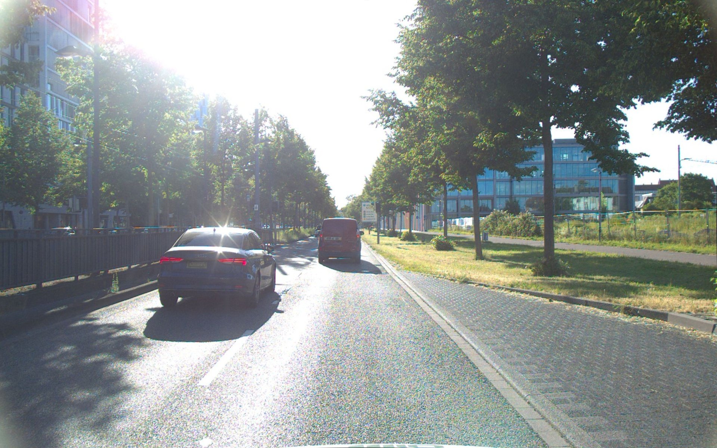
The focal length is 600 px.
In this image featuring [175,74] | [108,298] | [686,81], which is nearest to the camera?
[686,81]

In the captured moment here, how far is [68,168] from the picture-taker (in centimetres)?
5736

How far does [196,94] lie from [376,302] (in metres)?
9.51

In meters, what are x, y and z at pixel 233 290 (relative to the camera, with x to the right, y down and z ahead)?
(-2.11, 1.08, 9.74)

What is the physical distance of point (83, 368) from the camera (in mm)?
6482

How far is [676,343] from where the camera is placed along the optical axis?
736cm

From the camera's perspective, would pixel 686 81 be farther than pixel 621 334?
Yes

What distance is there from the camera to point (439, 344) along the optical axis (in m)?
7.99

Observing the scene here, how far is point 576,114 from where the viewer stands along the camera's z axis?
15400 millimetres

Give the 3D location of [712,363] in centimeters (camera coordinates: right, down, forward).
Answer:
(369, 144, 639)

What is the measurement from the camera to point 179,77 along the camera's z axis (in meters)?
17.8

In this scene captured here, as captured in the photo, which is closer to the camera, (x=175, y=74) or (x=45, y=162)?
(x=175, y=74)

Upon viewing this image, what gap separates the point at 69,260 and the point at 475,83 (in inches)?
446

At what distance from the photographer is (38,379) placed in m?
5.96

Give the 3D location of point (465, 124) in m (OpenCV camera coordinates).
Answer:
(4.27, -3.84, 25.46)

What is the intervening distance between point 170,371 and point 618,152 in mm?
15855

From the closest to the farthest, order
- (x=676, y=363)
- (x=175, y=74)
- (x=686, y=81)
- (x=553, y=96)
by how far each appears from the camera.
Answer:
(x=676, y=363)
(x=686, y=81)
(x=175, y=74)
(x=553, y=96)

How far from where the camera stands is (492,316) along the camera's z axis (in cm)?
993

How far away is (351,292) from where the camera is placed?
14.2m

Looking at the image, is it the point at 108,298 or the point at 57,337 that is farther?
the point at 108,298

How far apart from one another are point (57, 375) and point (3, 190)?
51.2m

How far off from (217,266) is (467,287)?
705 cm

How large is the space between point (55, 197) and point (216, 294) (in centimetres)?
6519
